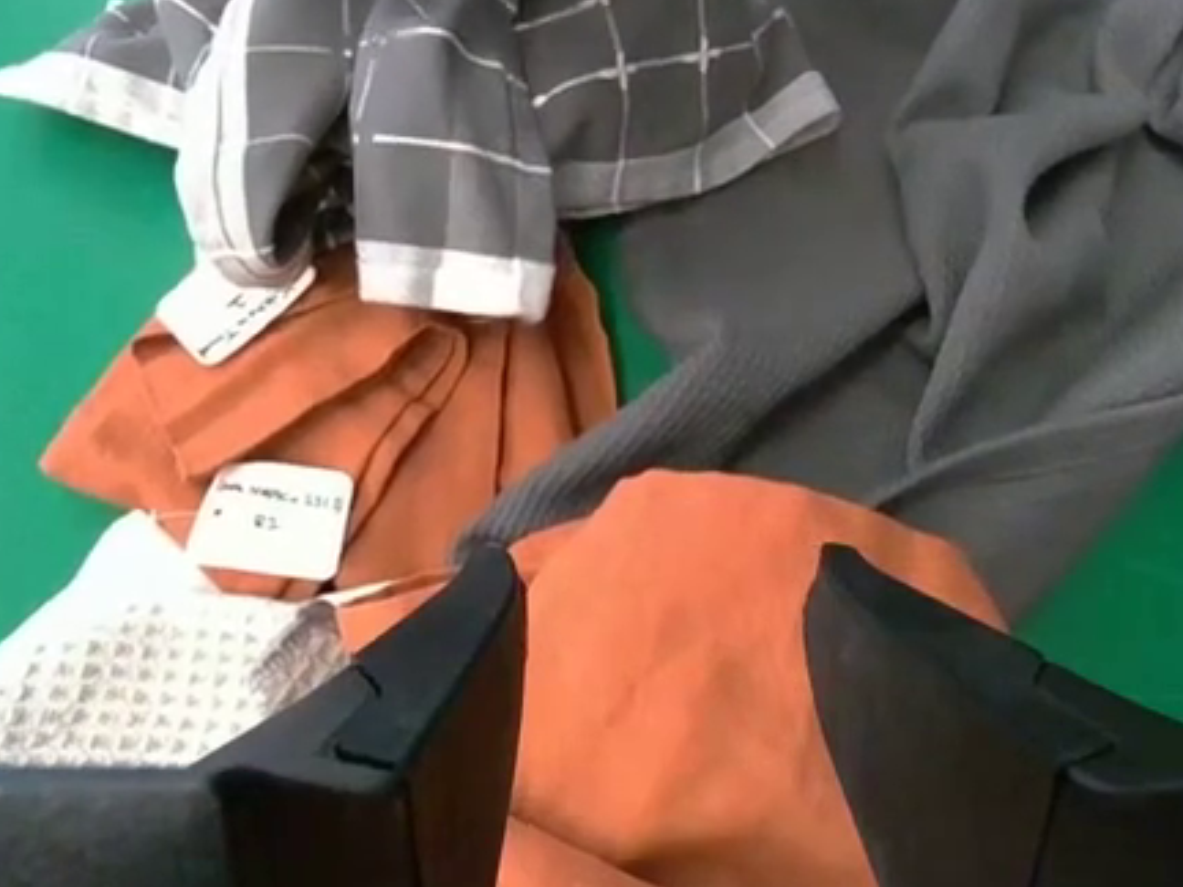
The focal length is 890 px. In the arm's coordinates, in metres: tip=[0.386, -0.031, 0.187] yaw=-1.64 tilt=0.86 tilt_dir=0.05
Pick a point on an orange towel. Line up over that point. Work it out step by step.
Orange towel: at (710, 655)
Going straight down, the gripper lands at: (690, 731)
Gap right in the picture ≈ 0.006 m
Gap up in the picture ≈ 0.014 m
Picture right, in the arm's axes = (cos(yaw), sin(yaw)) = (cos(-1.64), sin(-1.64)) = (-0.069, -0.998)
Picture up, in the arm's axes = (-sin(yaw), cos(yaw)) = (0.998, -0.069)
Move = gap right · picture right + gap up · picture up = 0.006 · (-0.069, -0.998) + 0.014 · (0.998, -0.069) = (0.014, -0.007) m
New position = tip + move = (0.386, -0.031) + (0.014, -0.007) = (0.400, -0.038) m
Length of the move = √(0.014² + (-0.007)²) = 0.016 m
Lined up to begin with (within 0.02 m)? 0.016 < 0.02, so yes
